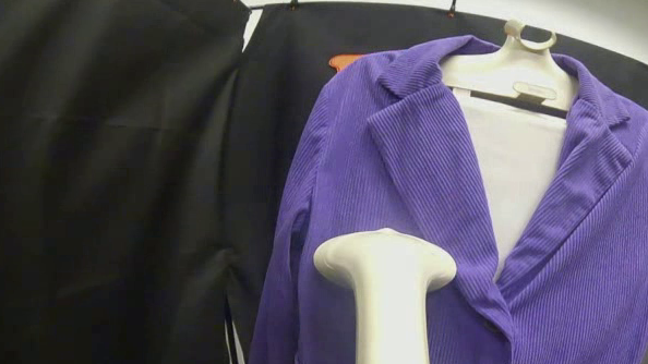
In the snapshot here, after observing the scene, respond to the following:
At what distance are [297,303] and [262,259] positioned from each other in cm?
77.0

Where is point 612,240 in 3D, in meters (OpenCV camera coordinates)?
(0.282, 0.050, 0.265)

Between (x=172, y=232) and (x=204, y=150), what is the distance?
29.1 centimetres

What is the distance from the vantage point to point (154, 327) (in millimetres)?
833

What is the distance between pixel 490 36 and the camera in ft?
3.389

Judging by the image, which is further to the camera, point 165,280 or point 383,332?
point 165,280

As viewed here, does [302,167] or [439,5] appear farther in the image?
[439,5]

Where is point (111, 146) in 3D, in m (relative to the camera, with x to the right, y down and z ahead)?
(-0.490, -0.124, 0.716)

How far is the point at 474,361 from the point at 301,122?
0.978m

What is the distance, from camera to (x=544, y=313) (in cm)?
25.6

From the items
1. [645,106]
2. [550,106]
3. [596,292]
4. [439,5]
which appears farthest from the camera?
[439,5]

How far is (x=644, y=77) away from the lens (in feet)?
2.877

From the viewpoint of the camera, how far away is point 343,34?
1.163 metres

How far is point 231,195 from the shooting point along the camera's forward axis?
1.105m

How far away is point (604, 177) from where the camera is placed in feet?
0.910

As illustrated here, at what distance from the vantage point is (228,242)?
3.539 ft

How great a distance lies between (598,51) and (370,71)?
3.799 ft

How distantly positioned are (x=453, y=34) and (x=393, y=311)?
1.197 metres

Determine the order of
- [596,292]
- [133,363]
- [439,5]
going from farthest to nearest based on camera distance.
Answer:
1. [439,5]
2. [133,363]
3. [596,292]

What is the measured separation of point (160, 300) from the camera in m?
0.866

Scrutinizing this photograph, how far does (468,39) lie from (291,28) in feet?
3.293

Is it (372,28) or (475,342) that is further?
(372,28)

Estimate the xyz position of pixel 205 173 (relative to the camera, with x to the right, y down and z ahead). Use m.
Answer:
(-0.356, -0.042, 1.040)
